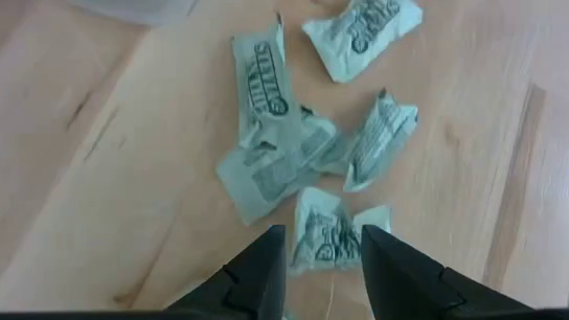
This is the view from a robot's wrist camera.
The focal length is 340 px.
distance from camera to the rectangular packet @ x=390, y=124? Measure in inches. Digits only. 6
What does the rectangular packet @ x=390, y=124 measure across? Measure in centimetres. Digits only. 2
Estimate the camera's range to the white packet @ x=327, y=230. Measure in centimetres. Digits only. 13
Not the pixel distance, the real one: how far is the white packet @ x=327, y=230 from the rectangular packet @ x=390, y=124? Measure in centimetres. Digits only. 5
